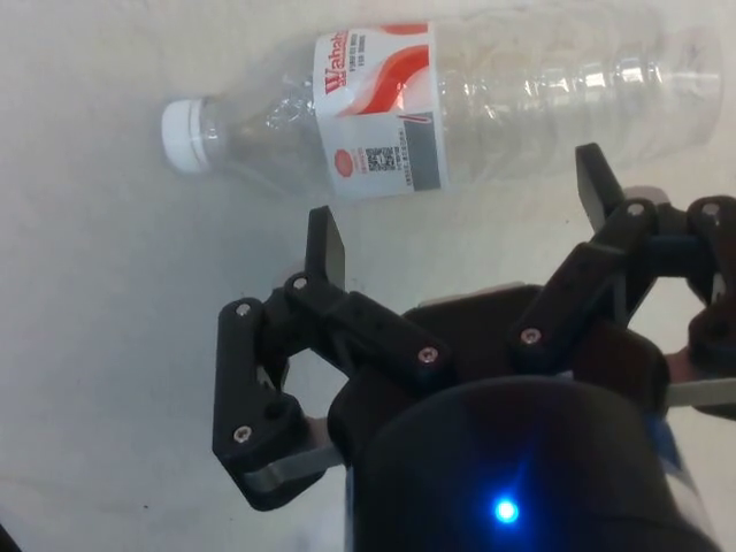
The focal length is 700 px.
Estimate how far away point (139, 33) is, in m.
0.31
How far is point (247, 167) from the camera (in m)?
0.31
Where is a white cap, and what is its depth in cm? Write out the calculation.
Location: (182, 138)
Edges: (180, 100), (188, 172)
Size in pixels = √((188 − 180)² + (172 − 100)²) = 72 px
Actual size ≈ 3.1 cm
Depth = focal length × actual size / size in pixels = 700 × 3.1 / 72 = 30.1 cm
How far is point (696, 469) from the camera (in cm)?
52.3
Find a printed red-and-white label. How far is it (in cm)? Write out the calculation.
Location: (376, 100)
Edges: (370, 29), (386, 194)
Size in pixels = √((386 − 370)² + (194 − 29)²) = 166 px
Actual size ≈ 6.6 cm
Depth = focal length × actual size / size in pixels = 700 × 6.6 / 166 = 27.8 cm
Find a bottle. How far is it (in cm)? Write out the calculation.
Location: (466, 102)
Edges: (431, 23), (454, 188)
Size in pixels = √((454 − 431)² + (188 − 23)²) = 167 px
Actual size ≈ 6.6 cm
Depth = focal length × actual size / size in pixels = 700 × 6.6 / 167 = 27.7 cm
